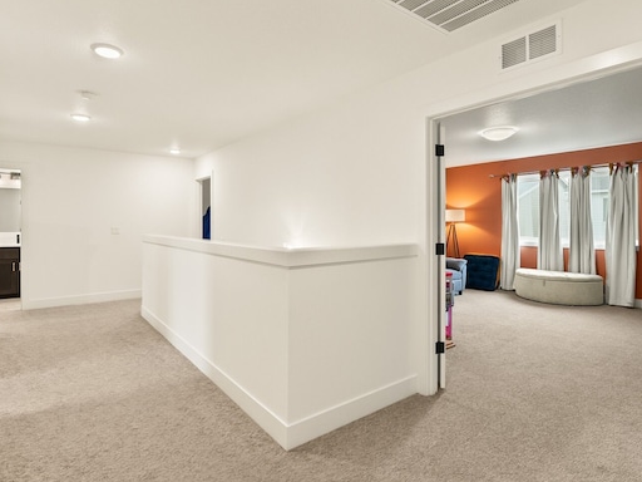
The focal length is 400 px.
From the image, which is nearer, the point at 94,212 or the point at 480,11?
the point at 480,11

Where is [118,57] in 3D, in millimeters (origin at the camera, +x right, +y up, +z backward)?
(-1427, 1294, -2717)

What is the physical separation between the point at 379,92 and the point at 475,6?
1.19 m

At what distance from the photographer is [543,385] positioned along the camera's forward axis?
312cm

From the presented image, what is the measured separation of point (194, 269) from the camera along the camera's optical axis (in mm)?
3391

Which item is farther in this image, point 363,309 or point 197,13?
point 363,309

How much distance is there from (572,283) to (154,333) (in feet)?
19.3

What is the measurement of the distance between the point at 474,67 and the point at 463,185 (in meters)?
5.87

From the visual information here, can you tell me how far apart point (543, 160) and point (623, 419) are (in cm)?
533

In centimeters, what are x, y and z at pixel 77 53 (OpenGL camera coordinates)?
(-168, 129, -265)

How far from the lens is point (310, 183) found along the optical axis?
13.5 feet

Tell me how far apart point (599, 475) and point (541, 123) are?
3.94m

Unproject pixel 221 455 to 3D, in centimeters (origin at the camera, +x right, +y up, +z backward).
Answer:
(-54, -114, -213)

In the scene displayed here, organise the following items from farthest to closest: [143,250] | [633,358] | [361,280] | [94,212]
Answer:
[94,212] → [143,250] → [633,358] → [361,280]

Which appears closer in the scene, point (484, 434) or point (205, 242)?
point (484, 434)

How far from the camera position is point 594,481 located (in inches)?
78.2

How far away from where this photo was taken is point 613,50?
1980 millimetres

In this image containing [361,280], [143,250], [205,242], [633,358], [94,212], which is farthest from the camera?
[94,212]

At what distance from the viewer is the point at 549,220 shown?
6.80m

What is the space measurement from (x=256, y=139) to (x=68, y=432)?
373 centimetres

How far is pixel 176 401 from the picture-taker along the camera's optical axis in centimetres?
275

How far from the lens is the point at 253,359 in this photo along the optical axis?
2536mm

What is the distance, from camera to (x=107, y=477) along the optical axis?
193 cm
